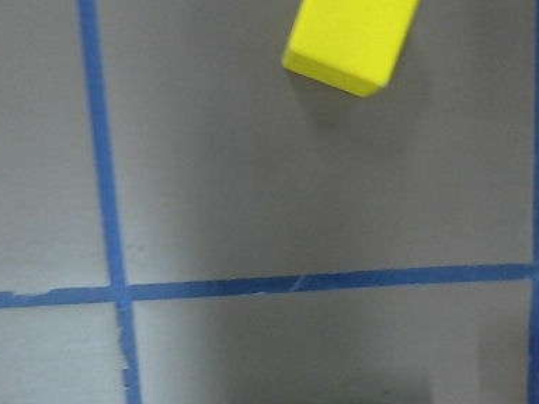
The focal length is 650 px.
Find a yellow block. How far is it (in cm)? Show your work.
Position in the image: (360, 4)
Opposite edges: (301, 5), (403, 42)
Apparent size = √((403 - 301)² + (42 - 5)²) = 109 px
True size ≈ 5.1 cm
Depth = focal length × true size / apparent size = 650 × 5.1 / 109 = 30.4 cm
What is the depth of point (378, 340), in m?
0.383
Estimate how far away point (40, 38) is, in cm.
35.8
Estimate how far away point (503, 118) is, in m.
0.358
